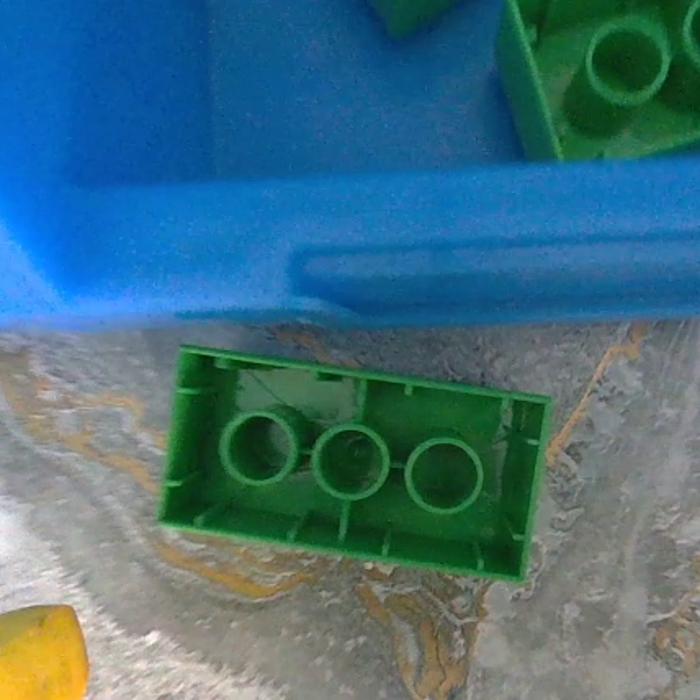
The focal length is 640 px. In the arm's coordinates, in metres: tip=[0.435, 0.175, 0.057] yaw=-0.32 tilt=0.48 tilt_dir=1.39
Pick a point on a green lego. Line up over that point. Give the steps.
Green lego: at (345, 462)
Where the gripper would land: (408, 572)
Error right in the image ≈ -0.011 m
Error up in the image ≈ 0.024 m
Image right, in the arm's axes = (cos(yaw), sin(yaw)) = (cos(-0.32), sin(-0.32)) = (0.949, -0.315)
Image up, in the arm's axes = (-sin(yaw), cos(yaw)) = (0.315, 0.949)
Move = error right * image right + error up * image up = -0.011 * (0.949, -0.315) + 0.024 * (0.315, 0.949) = (-0.003, 0.026) m
Goal = tip + move = (0.435, 0.175) + (-0.003, 0.026) = (0.432, 0.201) m
Distance to move = sqrt((-0.003)^2 + 0.026^2) = 0.026 m
Lined up before moving (within 0.02 m)? 0.026 >= 0.02, so no
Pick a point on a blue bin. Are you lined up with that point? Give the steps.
Blue bin: at (87, 162)
Where the gripper would land: (408, 572)
Error right in the image ≈ -0.037 m
Error up in the image ≈ 0.065 m
Image right, in the arm's axes = (cos(yaw), sin(yaw)) = (cos(-0.32), sin(-0.32)) = (0.949, -0.315)
Image up, in the arm's axes = (-sin(yaw), cos(yaw)) = (0.315, 0.949)
Move = error right * image right + error up * image up = -0.037 * (0.949, -0.315) + 0.065 * (0.315, 0.949) = (-0.015, 0.073) m
Goal = tip + move = (0.435, 0.175) + (-0.015, 0.073) = (0.420, 0.248) m
Distance to move = sqrt((-0.015)^2 + 0.073^2) = 0.075 m
Lined up (within 0.02 m)? 0.075 >= 0.02, so no
